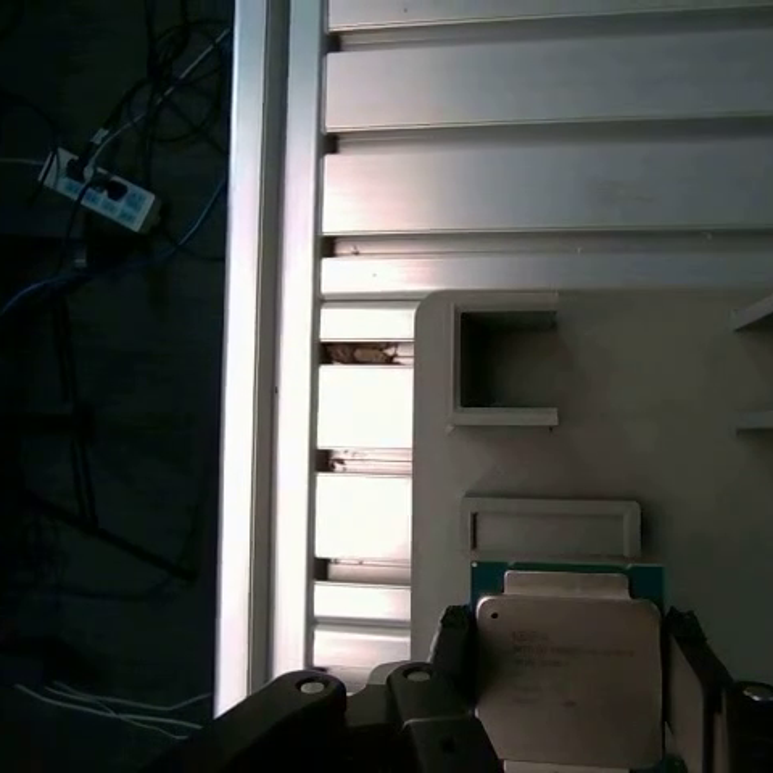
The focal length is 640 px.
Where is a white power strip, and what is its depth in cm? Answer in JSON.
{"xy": [134, 210], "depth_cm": 111.1}
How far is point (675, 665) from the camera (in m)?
0.135
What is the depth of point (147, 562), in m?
1.103
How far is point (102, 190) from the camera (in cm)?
111.9
